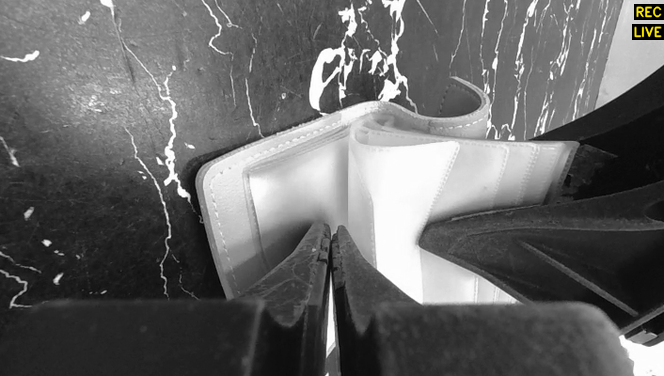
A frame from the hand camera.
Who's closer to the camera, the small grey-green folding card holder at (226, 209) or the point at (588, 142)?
small grey-green folding card holder at (226, 209)
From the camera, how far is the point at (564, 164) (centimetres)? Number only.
14.6
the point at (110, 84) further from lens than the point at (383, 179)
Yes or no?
No.
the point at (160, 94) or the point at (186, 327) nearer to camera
point at (186, 327)
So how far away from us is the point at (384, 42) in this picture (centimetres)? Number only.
15.1
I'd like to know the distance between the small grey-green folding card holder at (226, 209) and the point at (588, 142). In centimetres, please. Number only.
14.4
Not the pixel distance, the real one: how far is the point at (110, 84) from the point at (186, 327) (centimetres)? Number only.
7.1
